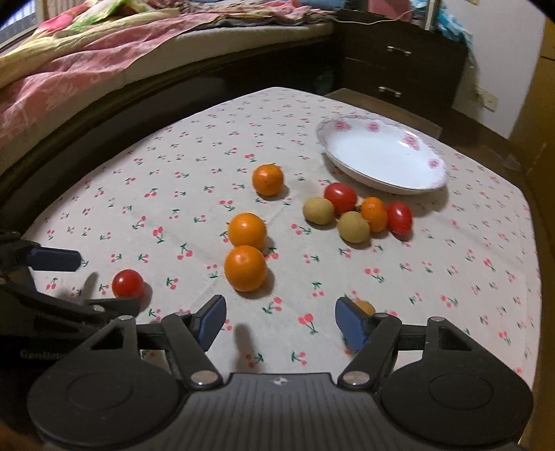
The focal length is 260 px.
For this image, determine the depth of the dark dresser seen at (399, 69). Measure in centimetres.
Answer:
83.2 centimetres or so.
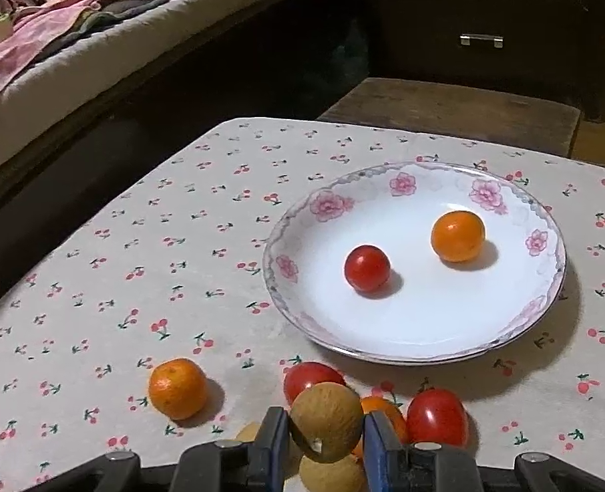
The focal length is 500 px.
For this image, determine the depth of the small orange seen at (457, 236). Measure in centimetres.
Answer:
30.4 centimetres or so.
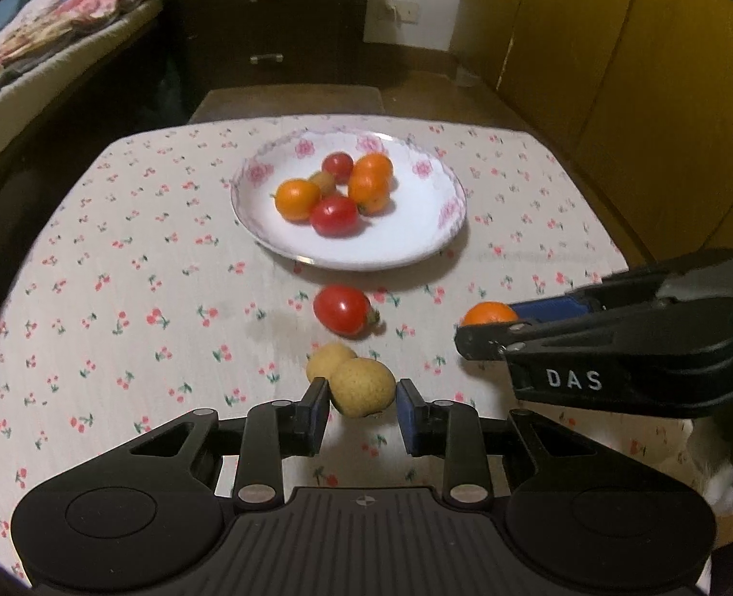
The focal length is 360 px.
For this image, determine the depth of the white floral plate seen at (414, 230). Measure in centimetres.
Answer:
28.8 centimetres or so.
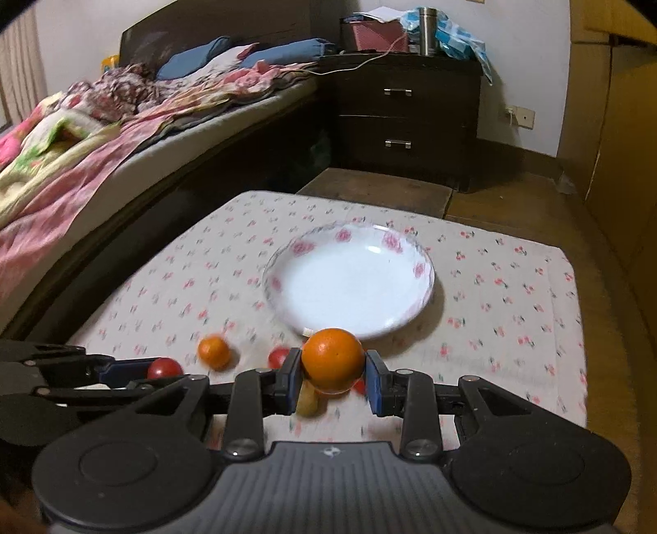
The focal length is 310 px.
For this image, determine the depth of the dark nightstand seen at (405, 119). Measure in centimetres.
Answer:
95.1 centimetres or so.
